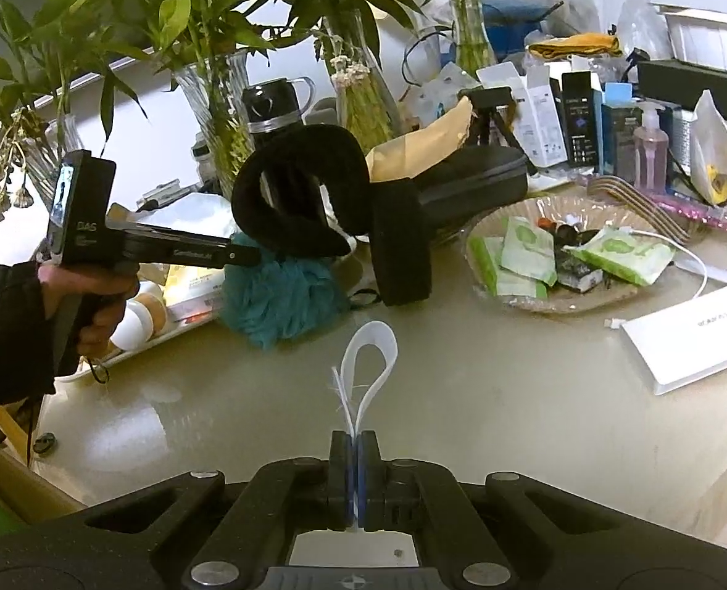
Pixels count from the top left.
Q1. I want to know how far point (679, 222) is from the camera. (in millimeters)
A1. about 449mm

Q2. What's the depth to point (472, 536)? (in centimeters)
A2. about 6.8cm

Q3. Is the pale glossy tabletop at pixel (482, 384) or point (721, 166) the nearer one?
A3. the pale glossy tabletop at pixel (482, 384)

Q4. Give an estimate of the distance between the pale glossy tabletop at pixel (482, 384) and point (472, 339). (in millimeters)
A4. about 57mm

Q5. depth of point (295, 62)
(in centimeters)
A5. about 106.6cm

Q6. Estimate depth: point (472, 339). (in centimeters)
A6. about 40.0cm

